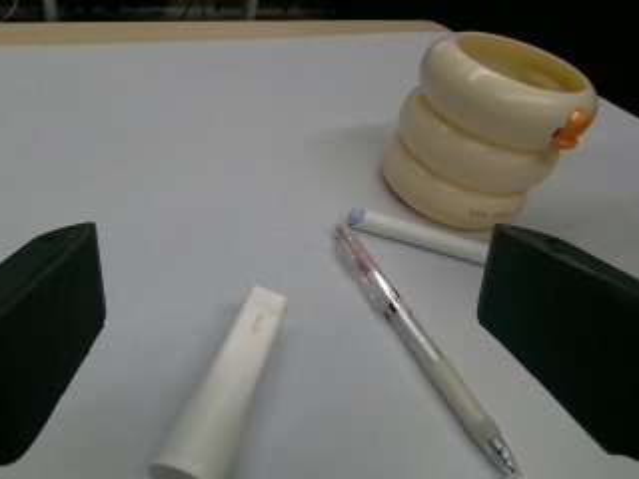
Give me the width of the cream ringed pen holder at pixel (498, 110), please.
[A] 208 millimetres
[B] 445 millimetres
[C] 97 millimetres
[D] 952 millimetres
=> [C] 97 millimetres
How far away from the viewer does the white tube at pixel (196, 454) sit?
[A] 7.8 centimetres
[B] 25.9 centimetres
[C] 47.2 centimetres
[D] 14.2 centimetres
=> [D] 14.2 centimetres
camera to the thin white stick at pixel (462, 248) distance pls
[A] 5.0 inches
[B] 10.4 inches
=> [B] 10.4 inches
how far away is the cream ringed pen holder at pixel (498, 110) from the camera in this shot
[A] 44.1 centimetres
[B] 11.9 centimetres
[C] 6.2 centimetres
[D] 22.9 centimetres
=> [D] 22.9 centimetres
